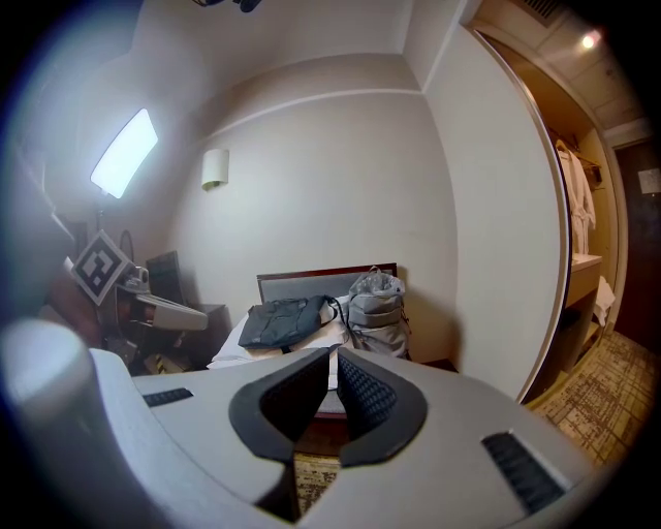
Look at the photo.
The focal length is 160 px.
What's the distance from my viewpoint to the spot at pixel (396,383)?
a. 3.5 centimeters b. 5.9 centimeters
b
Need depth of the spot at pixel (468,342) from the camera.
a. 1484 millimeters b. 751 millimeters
b
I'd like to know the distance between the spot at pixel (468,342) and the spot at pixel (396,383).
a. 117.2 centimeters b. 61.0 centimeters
a
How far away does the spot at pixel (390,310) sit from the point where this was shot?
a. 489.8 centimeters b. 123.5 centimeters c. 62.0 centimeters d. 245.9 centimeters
c
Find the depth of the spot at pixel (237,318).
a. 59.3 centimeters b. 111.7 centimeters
b
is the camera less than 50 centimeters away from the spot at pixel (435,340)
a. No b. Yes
a
